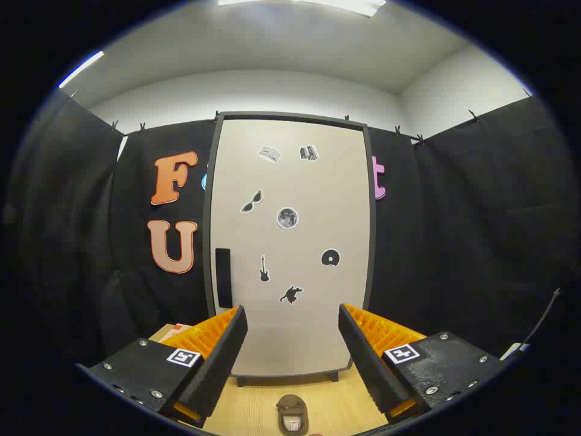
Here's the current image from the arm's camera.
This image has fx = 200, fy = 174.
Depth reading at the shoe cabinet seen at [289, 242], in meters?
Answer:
0.377
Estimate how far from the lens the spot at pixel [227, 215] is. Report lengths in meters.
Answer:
0.368
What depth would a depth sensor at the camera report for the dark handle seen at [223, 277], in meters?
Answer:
0.335
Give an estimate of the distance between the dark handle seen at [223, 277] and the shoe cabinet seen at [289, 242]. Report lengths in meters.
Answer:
0.147
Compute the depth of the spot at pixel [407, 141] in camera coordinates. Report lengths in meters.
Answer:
1.066
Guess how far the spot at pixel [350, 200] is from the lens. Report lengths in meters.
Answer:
0.400
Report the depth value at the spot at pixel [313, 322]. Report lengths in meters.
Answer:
0.373
